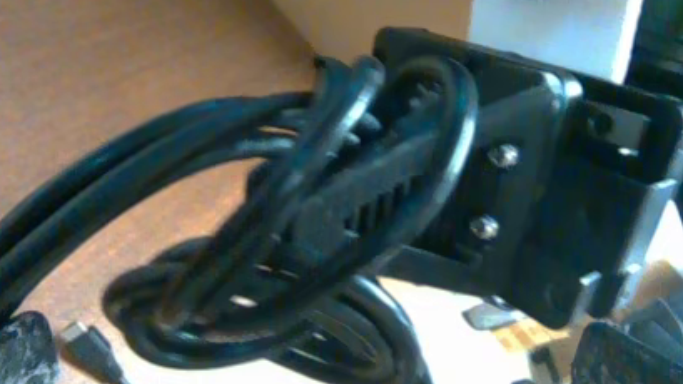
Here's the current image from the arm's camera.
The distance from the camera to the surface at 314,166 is 9.2 centimetres.
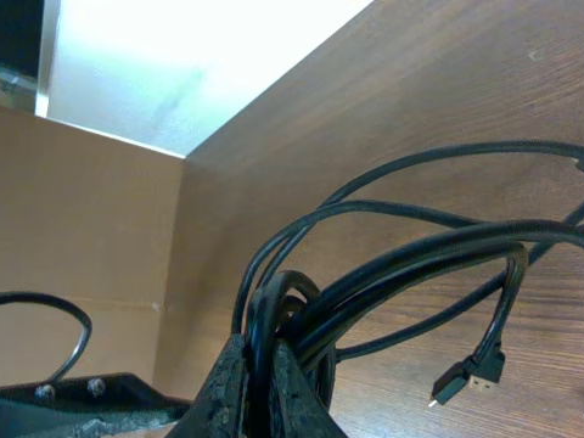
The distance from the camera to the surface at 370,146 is 48.8 centimetres.
